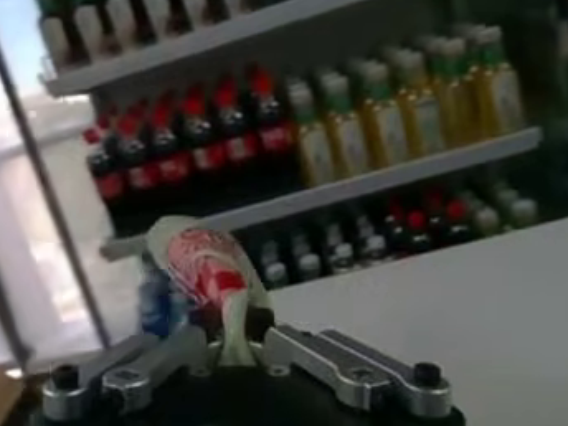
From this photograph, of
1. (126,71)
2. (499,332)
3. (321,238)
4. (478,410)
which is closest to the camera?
(478,410)

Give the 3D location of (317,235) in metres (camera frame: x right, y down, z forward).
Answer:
(0.074, 0.051, 1.310)

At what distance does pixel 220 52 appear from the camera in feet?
4.361

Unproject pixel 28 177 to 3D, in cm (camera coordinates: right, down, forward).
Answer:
(-86.7, -11.9, 173.5)

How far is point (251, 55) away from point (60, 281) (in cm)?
112.2

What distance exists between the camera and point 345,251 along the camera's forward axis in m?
1.175

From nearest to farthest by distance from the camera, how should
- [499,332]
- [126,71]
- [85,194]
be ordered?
[499,332] → [126,71] → [85,194]

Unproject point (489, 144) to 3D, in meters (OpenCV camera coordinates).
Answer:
(0.386, -0.133, 1.099)

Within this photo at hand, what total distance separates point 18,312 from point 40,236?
33.2 cm

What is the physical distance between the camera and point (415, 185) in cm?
127.8

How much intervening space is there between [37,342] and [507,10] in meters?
1.854

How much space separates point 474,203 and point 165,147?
0.669m

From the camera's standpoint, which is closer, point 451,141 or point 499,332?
point 499,332

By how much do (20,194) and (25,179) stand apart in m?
0.062

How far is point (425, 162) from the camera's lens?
3.618 ft

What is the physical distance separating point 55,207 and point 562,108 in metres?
0.945

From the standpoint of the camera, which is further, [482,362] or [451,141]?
[451,141]

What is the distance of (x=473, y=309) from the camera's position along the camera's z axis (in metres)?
0.491

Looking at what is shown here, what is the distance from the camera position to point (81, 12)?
1000 millimetres

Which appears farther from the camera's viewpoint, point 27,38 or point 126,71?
point 27,38

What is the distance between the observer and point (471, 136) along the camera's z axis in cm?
112.8

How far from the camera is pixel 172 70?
134.5cm

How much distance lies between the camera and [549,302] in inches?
18.85
